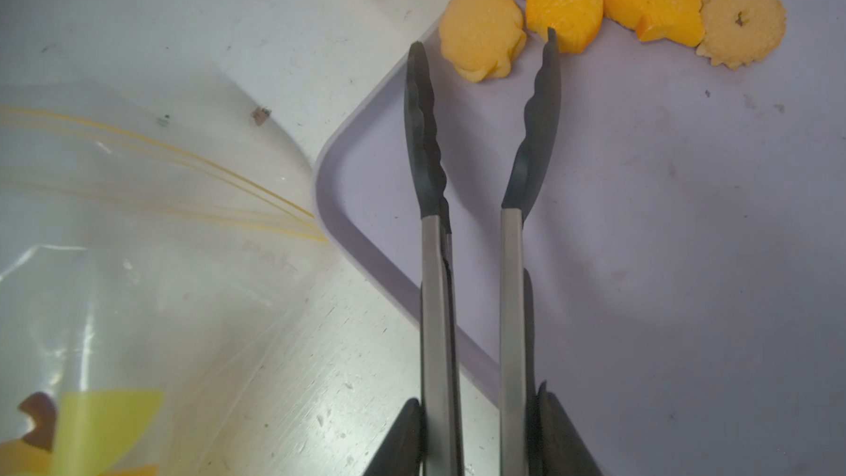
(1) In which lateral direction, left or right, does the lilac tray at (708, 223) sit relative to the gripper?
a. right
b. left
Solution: a. right
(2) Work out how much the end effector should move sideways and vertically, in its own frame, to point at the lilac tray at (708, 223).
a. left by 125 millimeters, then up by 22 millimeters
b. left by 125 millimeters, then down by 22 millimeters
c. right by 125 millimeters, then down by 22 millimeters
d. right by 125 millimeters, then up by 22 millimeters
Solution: d. right by 125 millimeters, then up by 22 millimeters
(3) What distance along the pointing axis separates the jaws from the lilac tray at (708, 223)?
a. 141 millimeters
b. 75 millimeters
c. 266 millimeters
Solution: b. 75 millimeters
